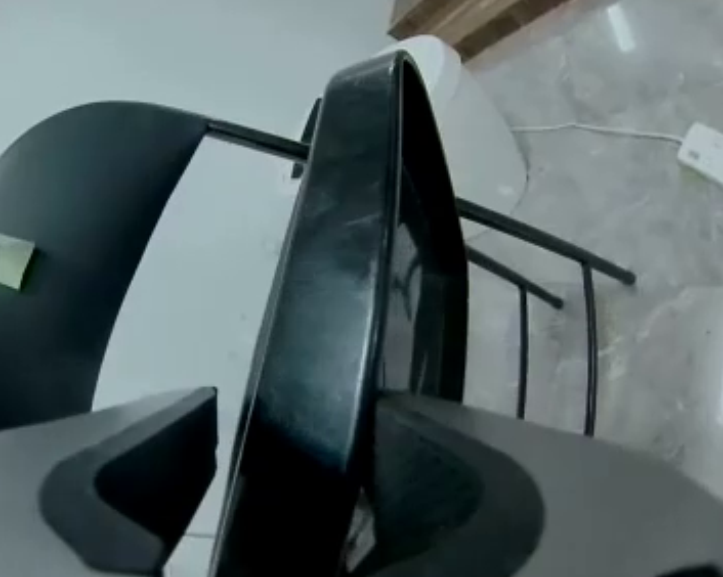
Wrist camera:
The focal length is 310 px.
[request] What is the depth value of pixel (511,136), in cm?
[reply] Its depth is about 71.8 cm.
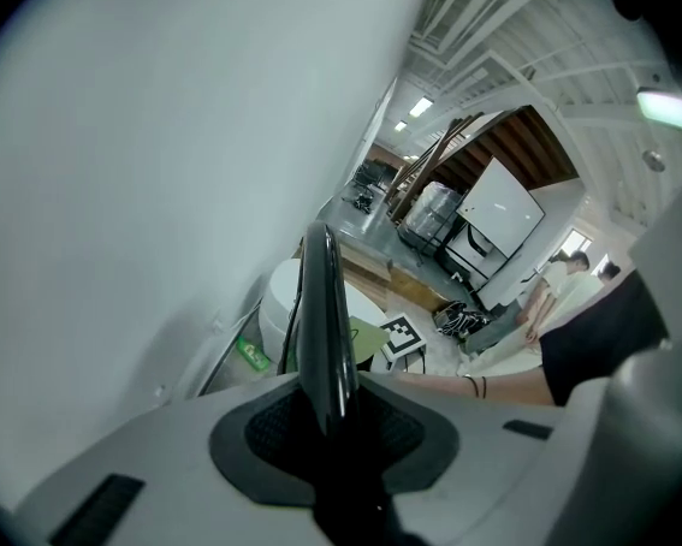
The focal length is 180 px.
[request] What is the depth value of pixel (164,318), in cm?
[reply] Its depth is about 27.8 cm.
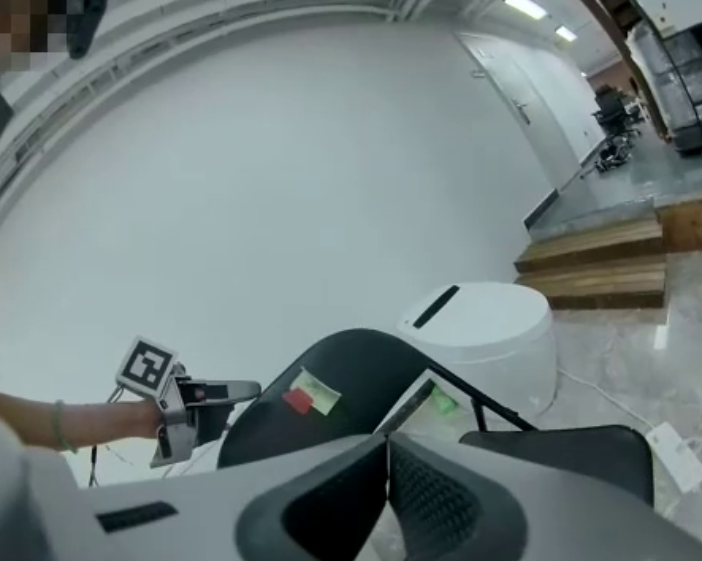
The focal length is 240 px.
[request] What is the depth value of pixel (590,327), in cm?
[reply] Its depth is about 83.2 cm.
